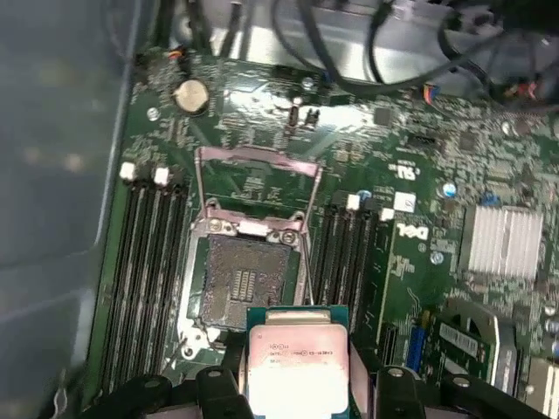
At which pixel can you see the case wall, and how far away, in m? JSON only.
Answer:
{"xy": [61, 175], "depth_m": 0.166}

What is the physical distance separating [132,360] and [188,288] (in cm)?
5.7

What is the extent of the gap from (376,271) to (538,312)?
11.9 cm

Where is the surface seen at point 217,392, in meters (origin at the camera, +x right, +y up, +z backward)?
(-0.017, -0.050, -0.097)

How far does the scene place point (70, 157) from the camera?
0.562ft

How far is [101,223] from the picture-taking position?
21.2cm

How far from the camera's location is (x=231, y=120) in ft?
0.730

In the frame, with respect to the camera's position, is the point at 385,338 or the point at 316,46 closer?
the point at 316,46

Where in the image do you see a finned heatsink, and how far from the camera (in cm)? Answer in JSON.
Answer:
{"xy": [502, 245], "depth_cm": 21.8}

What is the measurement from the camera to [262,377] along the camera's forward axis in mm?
148

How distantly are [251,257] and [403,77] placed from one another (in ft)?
0.530

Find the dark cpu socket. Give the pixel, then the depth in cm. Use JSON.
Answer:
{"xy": [245, 279], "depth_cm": 21.7}

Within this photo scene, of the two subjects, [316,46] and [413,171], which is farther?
[413,171]

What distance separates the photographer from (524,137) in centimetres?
22.7

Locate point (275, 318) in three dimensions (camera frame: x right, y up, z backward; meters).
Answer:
(-0.001, -0.045, -0.152)

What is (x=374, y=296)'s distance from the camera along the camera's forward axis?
0.659ft

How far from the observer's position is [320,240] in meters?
0.221

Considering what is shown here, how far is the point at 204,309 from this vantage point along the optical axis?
0.216 metres

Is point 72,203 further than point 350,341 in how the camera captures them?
Yes

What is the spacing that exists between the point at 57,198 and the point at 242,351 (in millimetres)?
117
